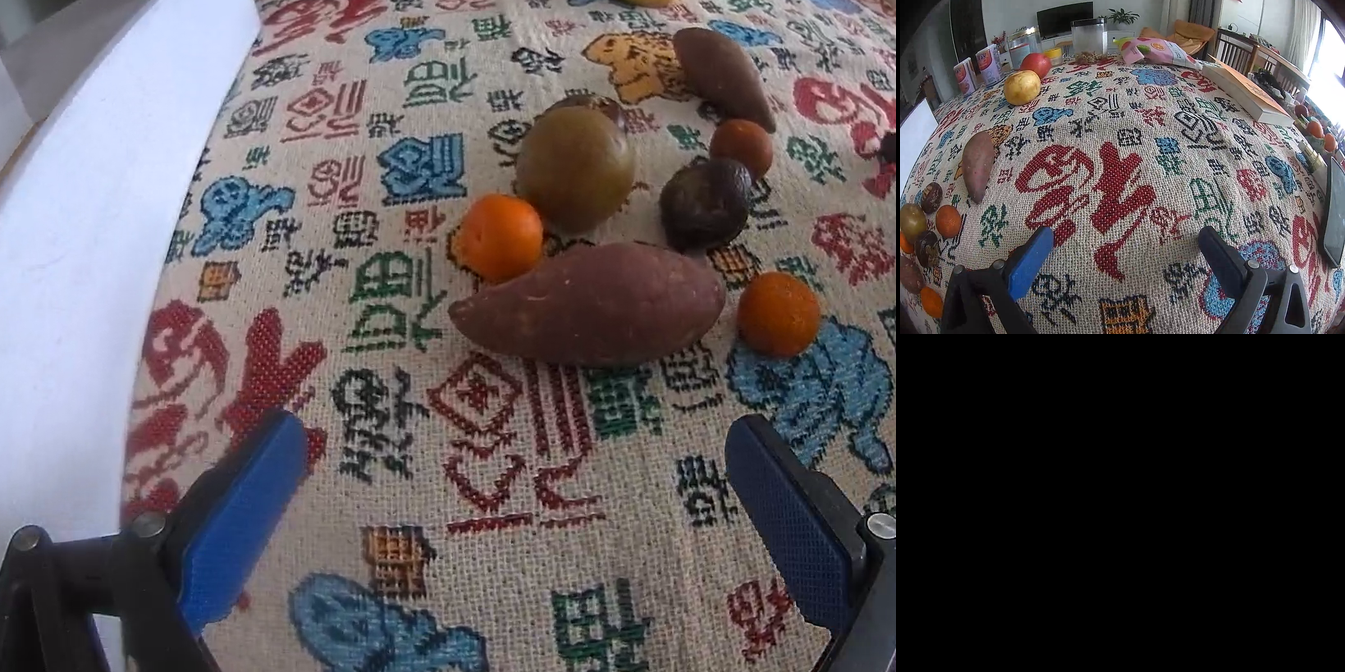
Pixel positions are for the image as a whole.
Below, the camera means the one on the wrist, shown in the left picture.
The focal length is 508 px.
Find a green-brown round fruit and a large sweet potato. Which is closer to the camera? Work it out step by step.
Green-brown round fruit: at (574, 162), depth ≈ 18.8 cm
Large sweet potato: at (589, 304), depth ≈ 15.5 cm
Compare the depths: 15.5 < 18.8
Closer: large sweet potato
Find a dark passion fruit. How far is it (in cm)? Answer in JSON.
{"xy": [705, 202], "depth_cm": 19.0}
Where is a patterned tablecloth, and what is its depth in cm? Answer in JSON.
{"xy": [437, 122], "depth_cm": 27.0}
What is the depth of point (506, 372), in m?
0.177
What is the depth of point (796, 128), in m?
0.261
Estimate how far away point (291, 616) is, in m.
0.124
